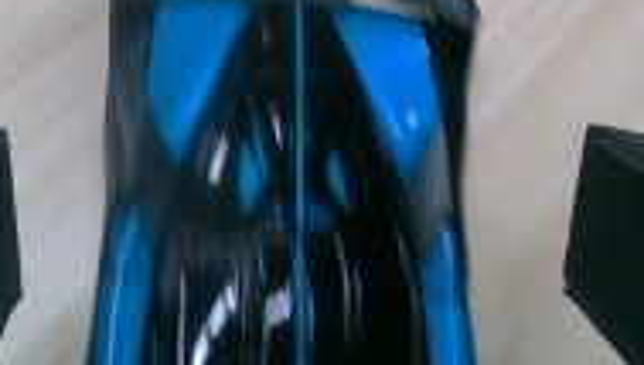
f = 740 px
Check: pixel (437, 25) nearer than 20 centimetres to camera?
Yes

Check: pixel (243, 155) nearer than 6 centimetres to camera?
No

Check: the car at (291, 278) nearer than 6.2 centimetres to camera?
No

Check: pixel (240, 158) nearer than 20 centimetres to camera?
Yes

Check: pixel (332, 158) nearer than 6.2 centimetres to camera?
No

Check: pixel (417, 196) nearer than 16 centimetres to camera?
Yes

